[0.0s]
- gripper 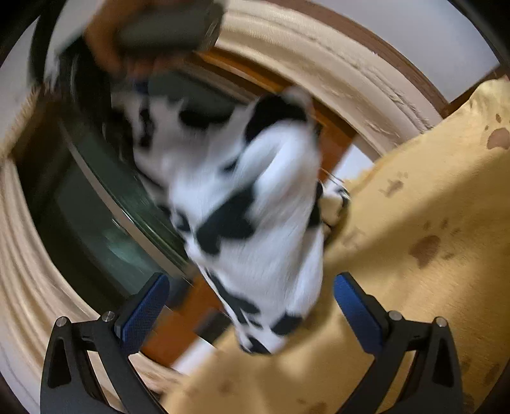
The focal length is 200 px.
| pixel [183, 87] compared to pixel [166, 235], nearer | pixel [166, 235] |
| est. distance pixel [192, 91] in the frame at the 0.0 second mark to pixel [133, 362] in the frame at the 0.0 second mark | 44.7 inches |
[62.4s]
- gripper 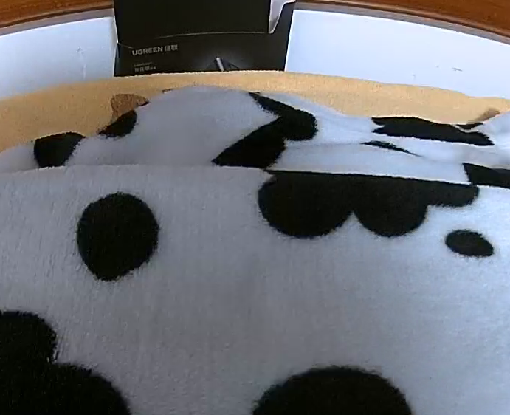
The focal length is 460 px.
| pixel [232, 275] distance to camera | 4.9 inches |
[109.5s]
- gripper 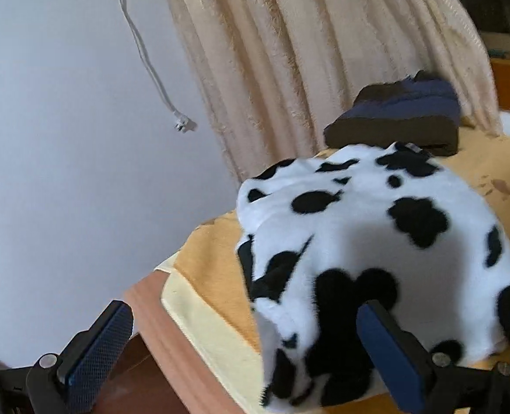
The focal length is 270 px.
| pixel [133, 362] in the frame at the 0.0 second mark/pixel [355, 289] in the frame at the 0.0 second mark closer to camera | pixel [355, 289] in the frame at the 0.0 second mark |
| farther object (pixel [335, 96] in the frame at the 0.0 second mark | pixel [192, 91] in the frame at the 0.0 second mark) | pixel [192, 91] in the frame at the 0.0 second mark |
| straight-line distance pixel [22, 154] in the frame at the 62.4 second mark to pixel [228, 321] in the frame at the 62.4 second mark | 4.8 inches |
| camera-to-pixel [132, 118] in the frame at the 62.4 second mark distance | 7.5 inches |
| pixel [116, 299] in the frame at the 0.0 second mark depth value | 24.1 inches |
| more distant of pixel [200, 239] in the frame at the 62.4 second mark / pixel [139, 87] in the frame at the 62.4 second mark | pixel [139, 87] in the frame at the 62.4 second mark |
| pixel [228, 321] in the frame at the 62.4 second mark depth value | 4.5 inches |
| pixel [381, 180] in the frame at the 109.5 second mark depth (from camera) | 7.3 inches |
